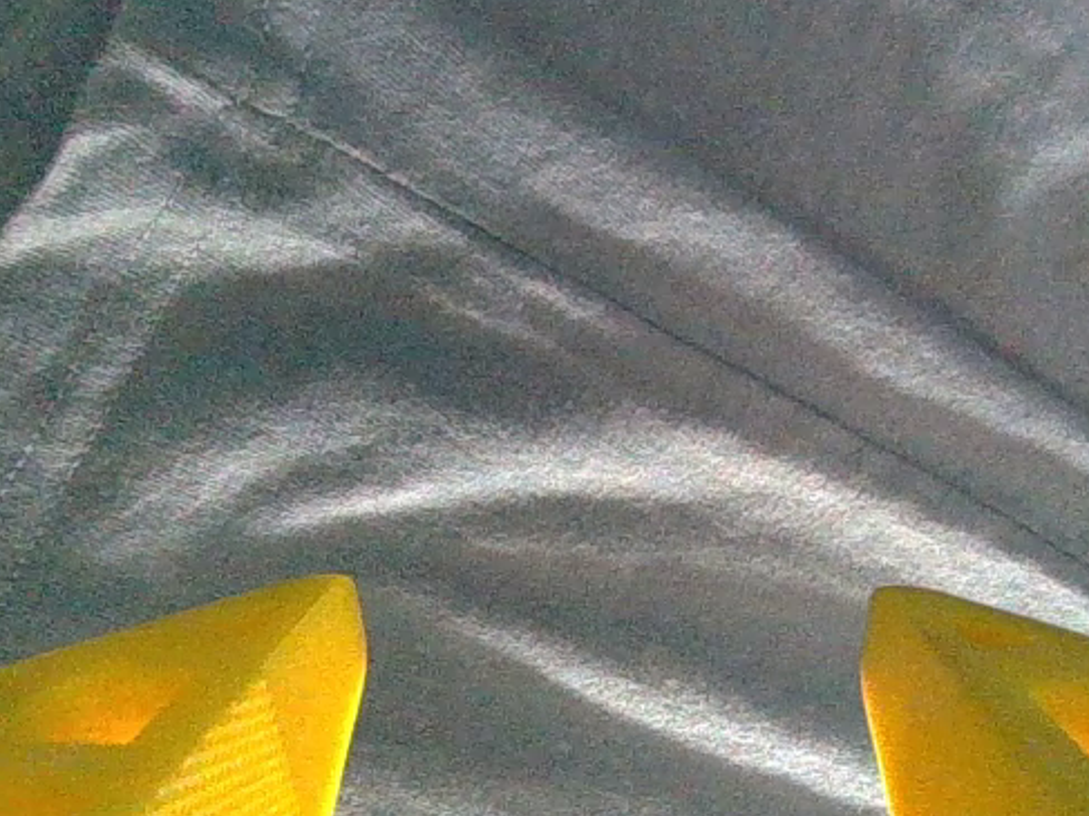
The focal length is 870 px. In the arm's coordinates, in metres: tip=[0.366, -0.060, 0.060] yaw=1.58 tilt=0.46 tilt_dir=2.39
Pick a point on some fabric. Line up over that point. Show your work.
Fabric: at (627, 220)
Going straight down, the gripper lands at: (514, 483)
Error right in the picture ≈ 0.018 m
Error up in the picture ≈ 0.041 m
Picture right, in the arm's axes = (cos(yaw), sin(yaw)) = (cos(1.58), sin(1.58)) = (-0.009, 1.000)
Picture up, in the arm's axes = (-sin(yaw), cos(yaw)) = (-1.000, -0.009)
Move = error right × picture right + error up × picture up = 0.018 × (-0.009, 1.000) + 0.041 × (-1.000, -0.009) = (-0.041, 0.018) m
Goal = tip + move = (0.366, -0.060) + (-0.041, 0.018) = (0.325, -0.042) m
Length of the move = √((-0.041)² + 0.018²) = 0.045 m
Lined up already (within 0.02 m)? 0.045 ≥ 0.02, so no
